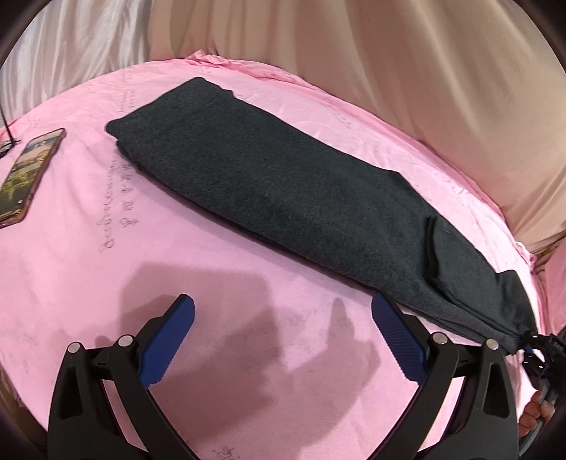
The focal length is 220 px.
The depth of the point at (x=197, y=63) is 45.0 centimetres.
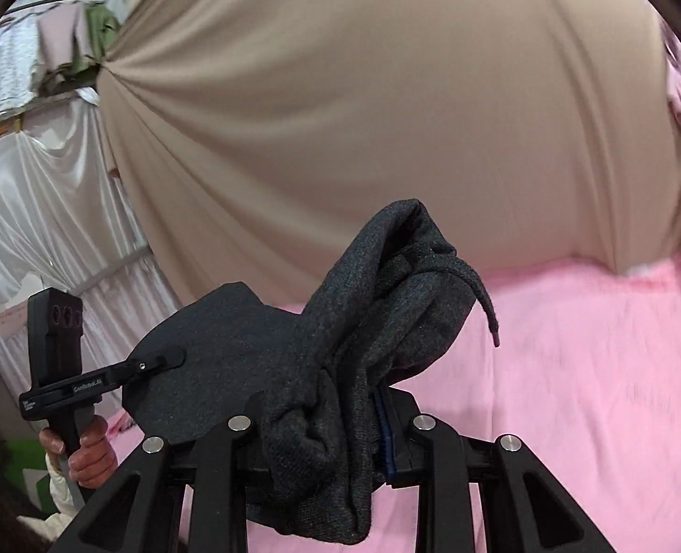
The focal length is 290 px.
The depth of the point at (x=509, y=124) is 39.4 centimetres.
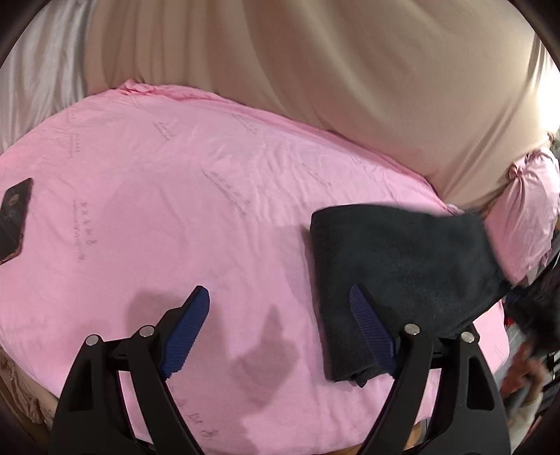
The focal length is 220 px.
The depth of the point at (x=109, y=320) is 14.0 centimetres.
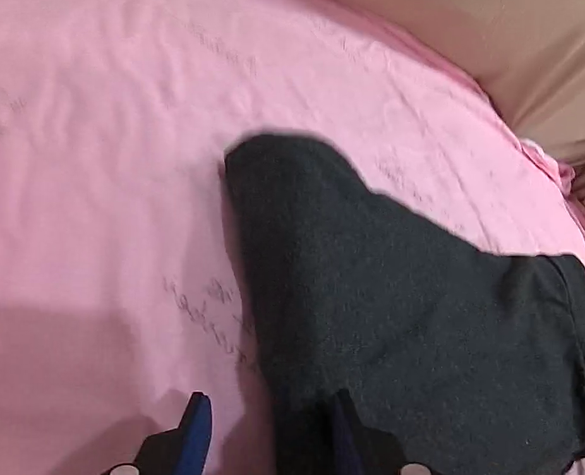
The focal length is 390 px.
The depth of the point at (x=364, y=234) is 18.9 centimetres.
